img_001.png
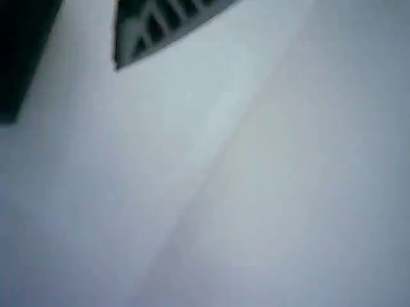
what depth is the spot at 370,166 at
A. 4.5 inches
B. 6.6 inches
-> B
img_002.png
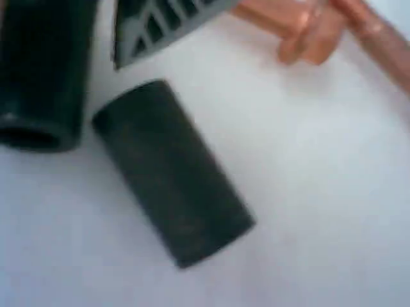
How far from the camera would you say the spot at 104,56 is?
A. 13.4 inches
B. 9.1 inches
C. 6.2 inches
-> C
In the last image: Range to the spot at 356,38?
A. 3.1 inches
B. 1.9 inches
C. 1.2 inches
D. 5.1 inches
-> D
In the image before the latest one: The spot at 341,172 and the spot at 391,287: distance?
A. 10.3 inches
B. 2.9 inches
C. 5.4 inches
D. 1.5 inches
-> B
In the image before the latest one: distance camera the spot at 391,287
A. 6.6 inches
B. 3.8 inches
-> A
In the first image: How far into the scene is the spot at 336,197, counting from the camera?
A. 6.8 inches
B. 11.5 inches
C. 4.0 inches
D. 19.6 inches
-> A
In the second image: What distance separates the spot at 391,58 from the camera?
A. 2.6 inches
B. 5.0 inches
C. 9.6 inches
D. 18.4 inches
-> B
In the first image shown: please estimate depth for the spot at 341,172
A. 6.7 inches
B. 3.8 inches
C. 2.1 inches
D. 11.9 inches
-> A
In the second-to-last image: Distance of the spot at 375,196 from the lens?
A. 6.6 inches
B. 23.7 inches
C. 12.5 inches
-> A
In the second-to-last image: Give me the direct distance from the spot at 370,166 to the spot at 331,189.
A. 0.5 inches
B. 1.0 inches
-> B
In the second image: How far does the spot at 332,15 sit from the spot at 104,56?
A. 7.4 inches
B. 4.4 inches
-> B
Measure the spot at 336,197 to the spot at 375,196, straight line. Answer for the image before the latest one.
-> 0.8 inches
